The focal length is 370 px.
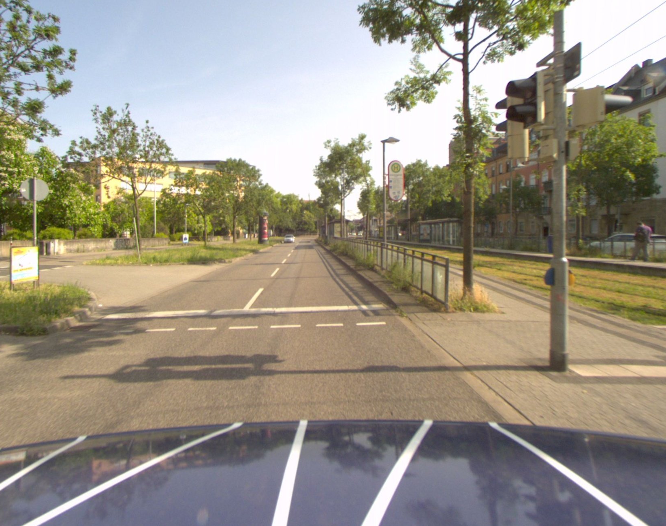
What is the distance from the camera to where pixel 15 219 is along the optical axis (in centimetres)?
2347

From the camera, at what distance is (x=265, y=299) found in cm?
930

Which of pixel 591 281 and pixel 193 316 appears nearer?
pixel 193 316

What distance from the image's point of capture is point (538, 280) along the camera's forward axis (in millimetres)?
13544

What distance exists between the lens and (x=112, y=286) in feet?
38.1

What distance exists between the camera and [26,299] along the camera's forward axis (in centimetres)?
838

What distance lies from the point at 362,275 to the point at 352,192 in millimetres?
19342

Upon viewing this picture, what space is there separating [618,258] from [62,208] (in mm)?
32905

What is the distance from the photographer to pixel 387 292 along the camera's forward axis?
9496 millimetres

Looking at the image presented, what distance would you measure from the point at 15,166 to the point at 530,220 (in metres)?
63.8

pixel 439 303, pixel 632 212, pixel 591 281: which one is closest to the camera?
pixel 439 303

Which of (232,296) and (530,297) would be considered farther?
(232,296)

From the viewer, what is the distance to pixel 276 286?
11.6 m

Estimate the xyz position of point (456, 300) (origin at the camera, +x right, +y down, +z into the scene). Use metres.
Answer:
(2.38, 0.72, 7.53)

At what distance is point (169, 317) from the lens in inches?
303

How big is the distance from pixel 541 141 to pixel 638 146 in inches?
662

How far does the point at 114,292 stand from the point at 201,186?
18689 millimetres

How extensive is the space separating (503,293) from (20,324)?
1030 cm

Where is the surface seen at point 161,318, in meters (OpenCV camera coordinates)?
(-3.67, 1.16, 7.65)

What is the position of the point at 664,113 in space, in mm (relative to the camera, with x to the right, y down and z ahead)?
(32039, -14584, 37700)

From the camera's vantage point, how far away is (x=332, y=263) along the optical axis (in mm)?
19293

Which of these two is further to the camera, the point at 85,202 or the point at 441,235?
the point at 441,235

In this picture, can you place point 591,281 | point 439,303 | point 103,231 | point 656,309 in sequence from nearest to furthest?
point 439,303 < point 656,309 < point 591,281 < point 103,231
